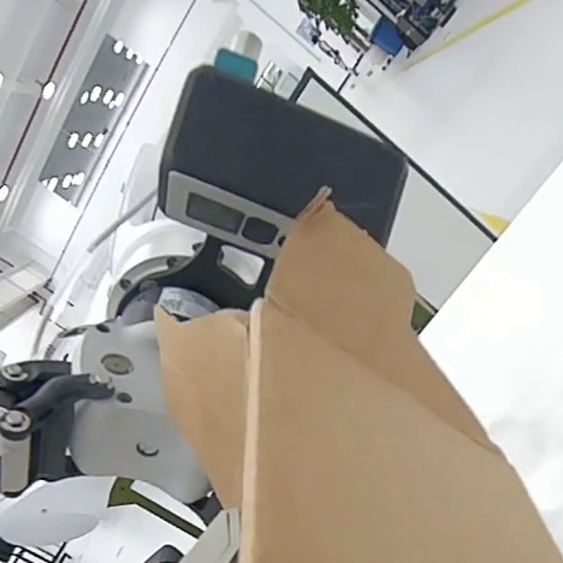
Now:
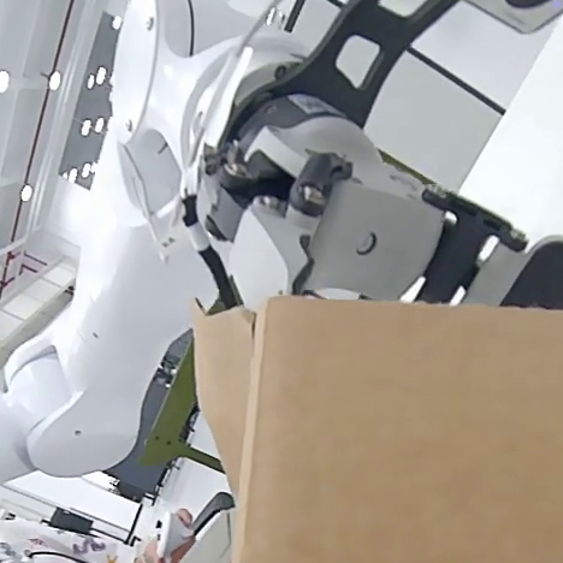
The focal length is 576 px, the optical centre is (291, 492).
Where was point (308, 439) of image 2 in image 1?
moved
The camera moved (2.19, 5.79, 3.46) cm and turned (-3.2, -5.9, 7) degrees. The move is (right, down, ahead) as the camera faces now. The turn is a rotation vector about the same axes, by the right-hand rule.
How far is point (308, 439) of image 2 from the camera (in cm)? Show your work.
Same point in image 1: it moved, so can't triangulate
Depth ≈ 8.4 cm
